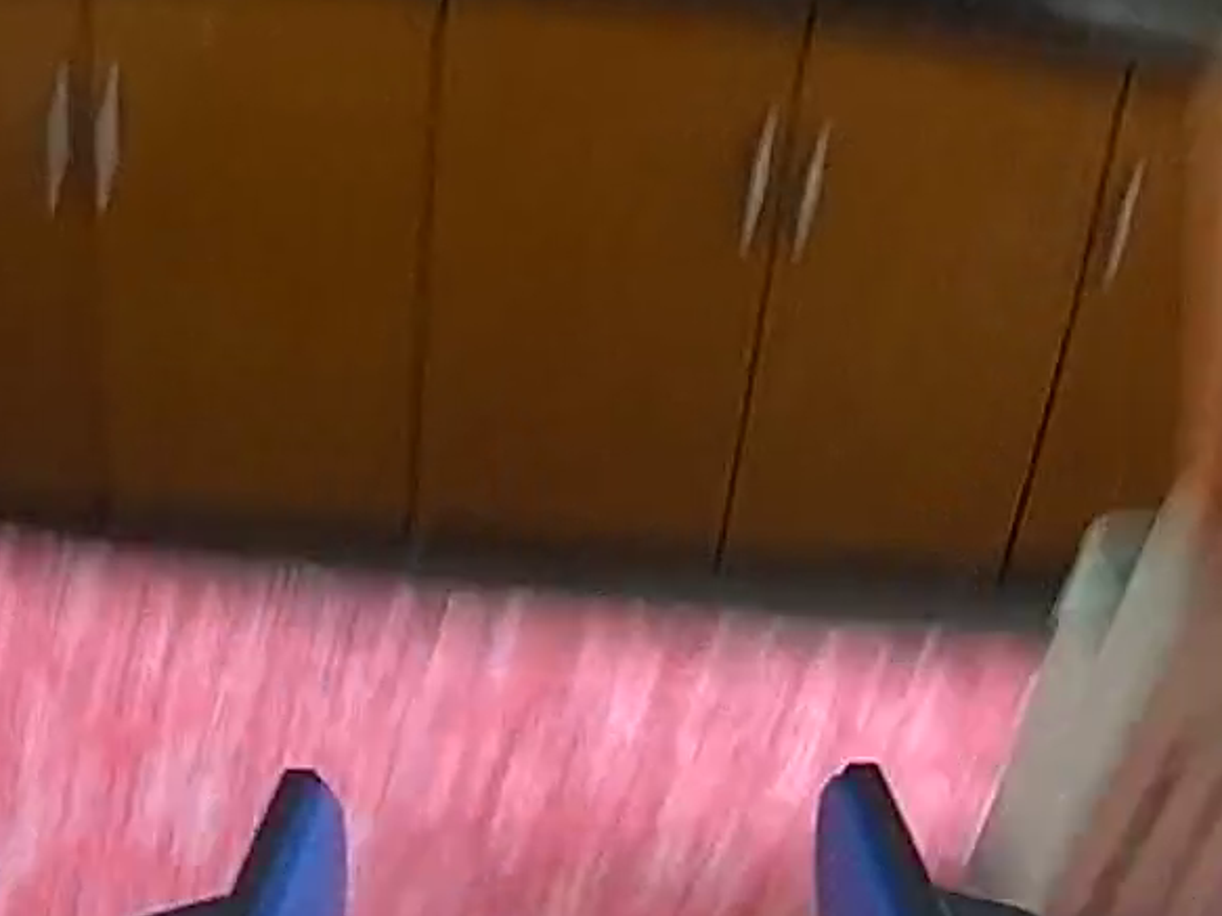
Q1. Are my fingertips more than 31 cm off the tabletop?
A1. Nope.

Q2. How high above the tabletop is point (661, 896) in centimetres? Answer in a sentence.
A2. It's 0.0 cm up.

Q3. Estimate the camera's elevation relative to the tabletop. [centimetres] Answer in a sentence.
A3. The camera is at 26.9 cm.

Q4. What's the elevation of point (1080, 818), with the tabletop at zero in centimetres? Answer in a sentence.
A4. Its height is 7.1 cm.

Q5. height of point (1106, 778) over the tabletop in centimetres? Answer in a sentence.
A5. It's 8.6 cm up.

